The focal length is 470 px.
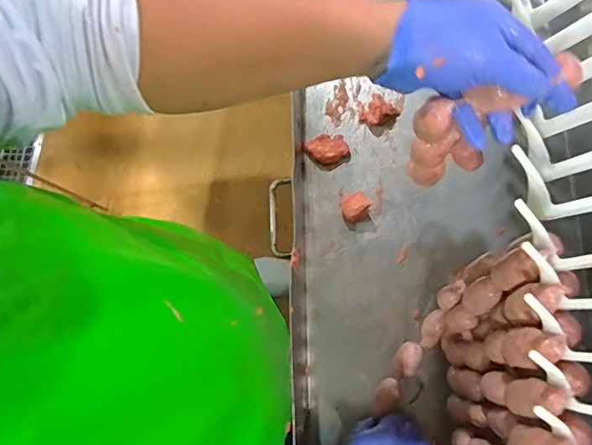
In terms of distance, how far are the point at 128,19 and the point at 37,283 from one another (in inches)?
6.09

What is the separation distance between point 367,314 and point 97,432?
0.516 meters

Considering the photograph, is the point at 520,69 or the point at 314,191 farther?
the point at 314,191

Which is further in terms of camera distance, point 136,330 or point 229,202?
point 229,202

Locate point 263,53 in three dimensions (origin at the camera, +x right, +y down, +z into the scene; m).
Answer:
(-0.020, -0.106, 0.293)

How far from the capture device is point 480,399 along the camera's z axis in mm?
507

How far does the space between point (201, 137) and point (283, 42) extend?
3.997 ft

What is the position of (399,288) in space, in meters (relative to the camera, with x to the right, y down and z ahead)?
(0.150, 0.094, 0.679)

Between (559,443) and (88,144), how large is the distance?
4.653 ft

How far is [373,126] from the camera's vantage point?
725 millimetres

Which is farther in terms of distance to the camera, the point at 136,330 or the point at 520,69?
the point at 520,69

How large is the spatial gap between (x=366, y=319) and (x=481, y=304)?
0.780ft

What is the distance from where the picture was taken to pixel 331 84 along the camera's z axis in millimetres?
742

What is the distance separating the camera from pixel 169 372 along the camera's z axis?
0.872ft

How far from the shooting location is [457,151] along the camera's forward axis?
53.5 cm

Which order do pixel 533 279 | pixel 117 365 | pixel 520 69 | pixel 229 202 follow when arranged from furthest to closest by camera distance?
pixel 229 202 > pixel 533 279 > pixel 520 69 > pixel 117 365

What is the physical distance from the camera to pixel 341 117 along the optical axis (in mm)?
737

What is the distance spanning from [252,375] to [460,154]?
34.6 cm

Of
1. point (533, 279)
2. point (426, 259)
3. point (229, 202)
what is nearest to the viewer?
point (533, 279)

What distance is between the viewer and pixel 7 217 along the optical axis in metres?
0.213

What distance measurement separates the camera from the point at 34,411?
0.195 metres

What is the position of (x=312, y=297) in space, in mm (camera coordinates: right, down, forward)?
(26, 108, 699)

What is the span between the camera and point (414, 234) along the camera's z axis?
695 millimetres
